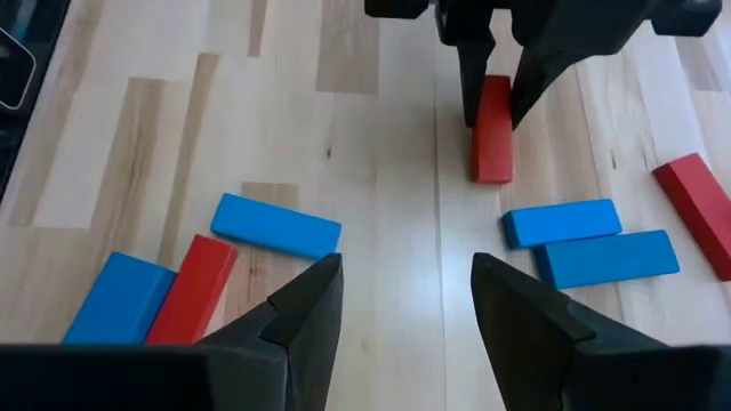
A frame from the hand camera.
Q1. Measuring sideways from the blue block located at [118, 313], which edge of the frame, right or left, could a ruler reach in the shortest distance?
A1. left

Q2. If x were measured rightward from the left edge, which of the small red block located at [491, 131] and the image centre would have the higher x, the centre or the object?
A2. the object

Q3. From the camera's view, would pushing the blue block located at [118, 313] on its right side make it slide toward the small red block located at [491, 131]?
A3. no

